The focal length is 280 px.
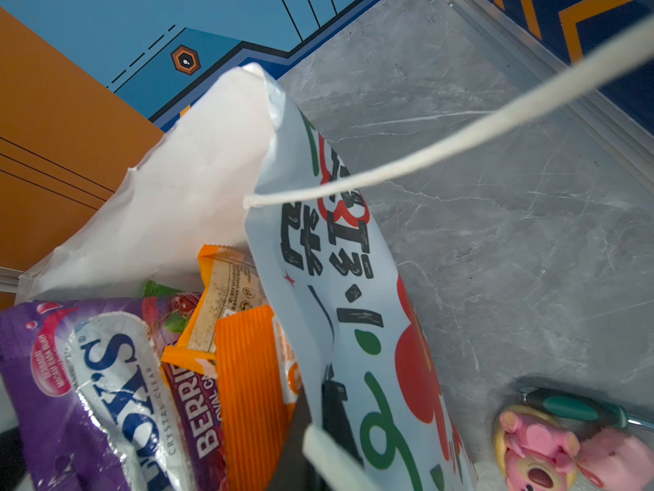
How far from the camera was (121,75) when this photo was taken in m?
0.446

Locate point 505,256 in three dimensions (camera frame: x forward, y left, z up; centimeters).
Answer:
(29.0, -18.2, -1.0)

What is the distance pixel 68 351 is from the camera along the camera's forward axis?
4.56 inches

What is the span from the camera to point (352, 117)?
1.382 ft

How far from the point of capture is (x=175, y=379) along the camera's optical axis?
127mm

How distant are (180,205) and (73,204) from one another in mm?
703

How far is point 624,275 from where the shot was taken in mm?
252

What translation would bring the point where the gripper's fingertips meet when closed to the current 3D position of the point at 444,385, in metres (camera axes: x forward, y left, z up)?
(0.184, -0.119, -0.081)

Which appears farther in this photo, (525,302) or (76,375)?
(525,302)

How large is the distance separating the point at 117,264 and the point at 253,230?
0.120 m

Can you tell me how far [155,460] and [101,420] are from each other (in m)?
0.027

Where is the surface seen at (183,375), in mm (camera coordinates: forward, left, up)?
(130, 68, -57)

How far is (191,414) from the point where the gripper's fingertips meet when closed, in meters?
0.067

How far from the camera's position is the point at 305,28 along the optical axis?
1.588 feet

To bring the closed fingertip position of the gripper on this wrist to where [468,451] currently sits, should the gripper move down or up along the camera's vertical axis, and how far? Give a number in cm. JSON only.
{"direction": "down", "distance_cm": 12.6}

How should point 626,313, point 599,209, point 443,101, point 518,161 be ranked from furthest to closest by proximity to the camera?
point 443,101 → point 518,161 → point 599,209 → point 626,313

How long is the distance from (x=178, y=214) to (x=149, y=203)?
1.4 centimetres

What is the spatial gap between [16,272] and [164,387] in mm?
976

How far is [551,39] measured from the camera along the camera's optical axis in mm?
374

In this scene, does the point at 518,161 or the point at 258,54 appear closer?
the point at 518,161

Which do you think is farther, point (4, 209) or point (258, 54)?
point (4, 209)

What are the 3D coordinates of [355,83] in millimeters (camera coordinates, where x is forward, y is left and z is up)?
(440, -44, 245)

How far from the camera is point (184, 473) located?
11.5cm

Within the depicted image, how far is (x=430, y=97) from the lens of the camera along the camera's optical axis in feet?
1.243

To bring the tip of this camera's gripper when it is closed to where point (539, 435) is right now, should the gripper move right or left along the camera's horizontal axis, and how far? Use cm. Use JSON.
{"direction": "right", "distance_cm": 16.6}

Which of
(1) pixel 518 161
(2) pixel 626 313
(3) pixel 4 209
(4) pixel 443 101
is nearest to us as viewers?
(2) pixel 626 313

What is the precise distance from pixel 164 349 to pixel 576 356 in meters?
0.318
